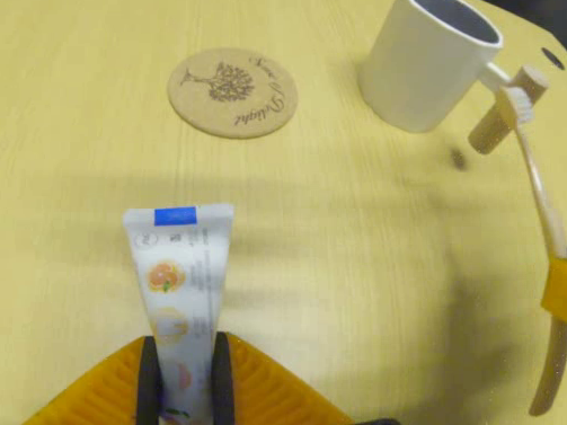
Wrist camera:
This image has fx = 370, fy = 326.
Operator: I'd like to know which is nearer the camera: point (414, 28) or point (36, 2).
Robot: point (414, 28)
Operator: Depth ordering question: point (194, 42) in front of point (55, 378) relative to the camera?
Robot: no
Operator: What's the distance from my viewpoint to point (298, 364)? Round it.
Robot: 0.21m
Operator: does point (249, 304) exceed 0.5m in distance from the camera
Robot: no
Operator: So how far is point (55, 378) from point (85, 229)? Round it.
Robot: 0.11m
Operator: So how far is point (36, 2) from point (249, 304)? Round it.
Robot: 0.50m
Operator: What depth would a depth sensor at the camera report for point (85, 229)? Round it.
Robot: 0.21m
